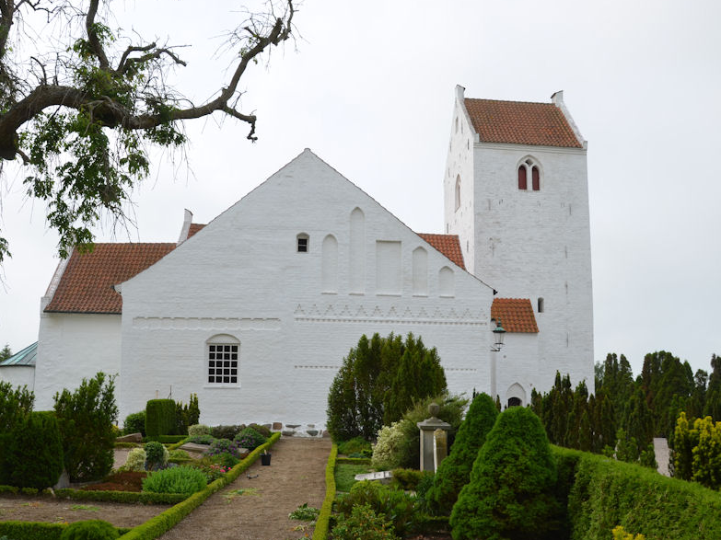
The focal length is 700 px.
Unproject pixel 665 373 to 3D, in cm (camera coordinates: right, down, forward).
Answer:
(1411, 482, 3306)

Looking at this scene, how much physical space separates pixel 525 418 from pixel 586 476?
0.88 metres

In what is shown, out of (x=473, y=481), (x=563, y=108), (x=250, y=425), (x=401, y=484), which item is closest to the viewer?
(x=473, y=481)

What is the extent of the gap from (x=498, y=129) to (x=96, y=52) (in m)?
25.1

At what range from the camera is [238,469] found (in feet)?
42.3

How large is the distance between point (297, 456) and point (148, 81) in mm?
9685

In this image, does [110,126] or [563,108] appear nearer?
[110,126]

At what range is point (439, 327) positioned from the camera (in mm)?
22510

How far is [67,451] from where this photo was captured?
1134 cm

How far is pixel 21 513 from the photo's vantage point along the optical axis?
350 inches

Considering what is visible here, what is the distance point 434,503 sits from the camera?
9.00 m

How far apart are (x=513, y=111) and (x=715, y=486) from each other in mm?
29555

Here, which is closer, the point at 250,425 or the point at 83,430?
the point at 83,430

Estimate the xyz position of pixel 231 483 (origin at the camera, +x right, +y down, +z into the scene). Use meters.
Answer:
(-2.22, 3.68, 12.06)

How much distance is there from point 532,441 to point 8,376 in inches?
954

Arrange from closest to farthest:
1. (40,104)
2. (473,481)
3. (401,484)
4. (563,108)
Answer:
(473,481)
(40,104)
(401,484)
(563,108)

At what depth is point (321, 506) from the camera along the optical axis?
9958 millimetres

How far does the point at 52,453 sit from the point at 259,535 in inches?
162

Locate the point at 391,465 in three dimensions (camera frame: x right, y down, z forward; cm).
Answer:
(55, 344, 1237)

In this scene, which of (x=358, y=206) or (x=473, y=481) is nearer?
(x=473, y=481)

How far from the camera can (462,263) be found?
31.7 m

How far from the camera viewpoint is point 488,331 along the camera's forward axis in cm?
2282

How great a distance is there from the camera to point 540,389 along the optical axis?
27.9 m
